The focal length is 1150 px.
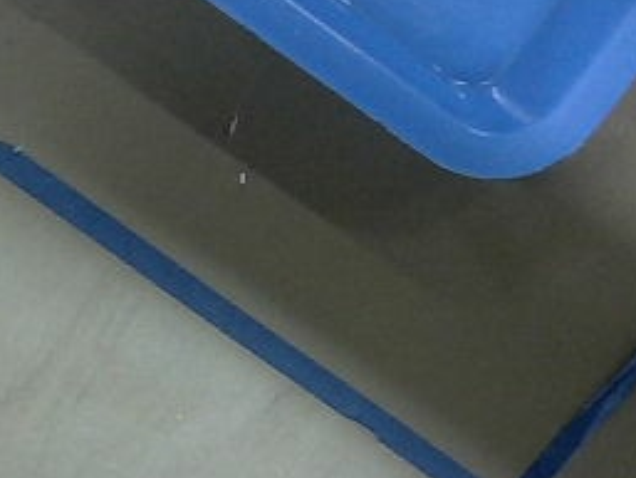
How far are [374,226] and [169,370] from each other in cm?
8.3

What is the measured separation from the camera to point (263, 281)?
38.2 cm

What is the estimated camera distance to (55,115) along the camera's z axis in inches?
13.89

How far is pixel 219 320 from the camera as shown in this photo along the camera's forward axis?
0.382 metres

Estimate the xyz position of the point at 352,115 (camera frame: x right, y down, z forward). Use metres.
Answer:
(0.011, -0.040, 0.372)

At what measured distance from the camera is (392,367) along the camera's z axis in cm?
39.9

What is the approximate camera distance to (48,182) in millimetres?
358

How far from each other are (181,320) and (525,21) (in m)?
0.148

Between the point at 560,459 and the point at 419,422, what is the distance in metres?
0.054

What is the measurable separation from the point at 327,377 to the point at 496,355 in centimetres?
5.9

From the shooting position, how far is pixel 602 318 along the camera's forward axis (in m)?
0.409

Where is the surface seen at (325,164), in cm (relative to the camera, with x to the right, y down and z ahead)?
(0.2, -2.4, 37.4)

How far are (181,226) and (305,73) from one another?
0.208 feet

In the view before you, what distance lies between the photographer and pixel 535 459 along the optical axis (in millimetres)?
420

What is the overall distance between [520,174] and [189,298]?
0.369ft

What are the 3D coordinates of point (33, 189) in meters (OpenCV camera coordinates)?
(-0.090, -0.016, 0.357)

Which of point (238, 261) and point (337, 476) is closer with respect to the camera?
point (238, 261)

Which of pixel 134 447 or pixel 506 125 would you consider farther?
pixel 134 447

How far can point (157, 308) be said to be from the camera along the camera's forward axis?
0.377 meters

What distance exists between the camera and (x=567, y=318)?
40.7 cm
